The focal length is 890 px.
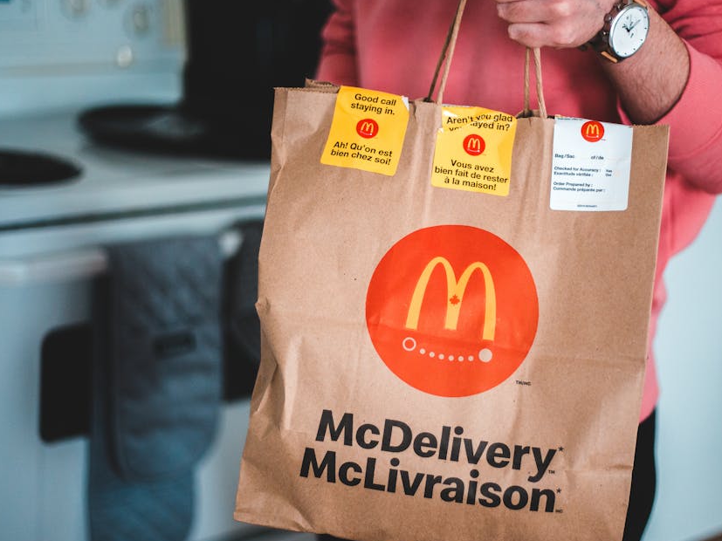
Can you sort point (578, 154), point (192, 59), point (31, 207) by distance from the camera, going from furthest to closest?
1. point (192, 59)
2. point (31, 207)
3. point (578, 154)

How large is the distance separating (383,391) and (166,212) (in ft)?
1.99

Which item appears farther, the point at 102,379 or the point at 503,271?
the point at 102,379

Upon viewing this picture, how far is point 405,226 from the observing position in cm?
67

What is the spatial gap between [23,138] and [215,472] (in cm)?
59

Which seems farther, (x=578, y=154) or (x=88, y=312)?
(x=88, y=312)

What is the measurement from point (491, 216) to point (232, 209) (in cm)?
64

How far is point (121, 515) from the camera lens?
1203mm

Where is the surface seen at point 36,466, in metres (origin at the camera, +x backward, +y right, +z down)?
(-1.14, -0.41, 0.25)

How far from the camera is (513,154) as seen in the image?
0.67 metres

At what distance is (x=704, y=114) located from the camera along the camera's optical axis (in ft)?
2.21

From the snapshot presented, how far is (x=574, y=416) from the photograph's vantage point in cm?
68

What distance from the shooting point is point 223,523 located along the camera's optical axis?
4.31 feet

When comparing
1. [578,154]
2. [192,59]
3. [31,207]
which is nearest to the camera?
[578,154]

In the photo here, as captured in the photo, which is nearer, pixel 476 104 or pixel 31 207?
pixel 476 104

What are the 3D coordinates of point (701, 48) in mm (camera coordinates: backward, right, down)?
(-717, 276, -180)

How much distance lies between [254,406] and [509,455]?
203 mm

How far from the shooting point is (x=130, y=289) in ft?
3.67

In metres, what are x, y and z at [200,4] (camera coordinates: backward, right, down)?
(-1.65, -0.29, -0.49)

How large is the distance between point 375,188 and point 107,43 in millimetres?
1072

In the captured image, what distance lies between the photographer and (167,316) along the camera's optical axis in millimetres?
1159

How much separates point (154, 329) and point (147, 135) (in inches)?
12.3

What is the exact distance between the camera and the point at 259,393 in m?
0.71
